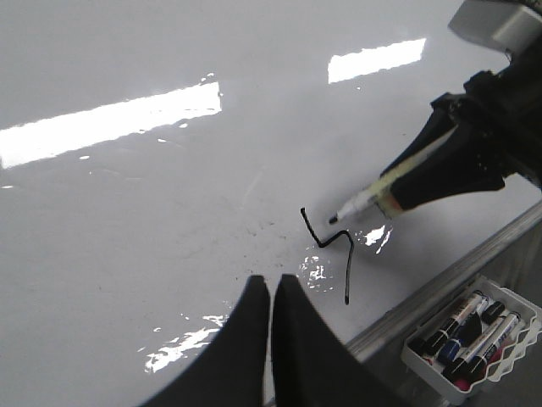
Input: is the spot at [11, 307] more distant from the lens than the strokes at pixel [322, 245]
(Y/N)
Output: N
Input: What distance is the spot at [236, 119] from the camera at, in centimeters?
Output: The camera is separated from the spot at [236, 119] by 33.2 centimeters.
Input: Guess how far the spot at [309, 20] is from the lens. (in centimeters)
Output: Seen from the camera, the spot at [309, 20] lies at a depth of 40.6 centimeters.
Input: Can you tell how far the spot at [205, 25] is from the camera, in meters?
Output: The spot at [205, 25] has a depth from the camera of 0.344 meters.
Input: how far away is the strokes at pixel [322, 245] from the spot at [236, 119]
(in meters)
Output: A string stretched from the spot at [236, 119] to the strokes at pixel [322, 245] would measure 0.121 meters.
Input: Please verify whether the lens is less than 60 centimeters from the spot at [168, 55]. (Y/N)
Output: Y
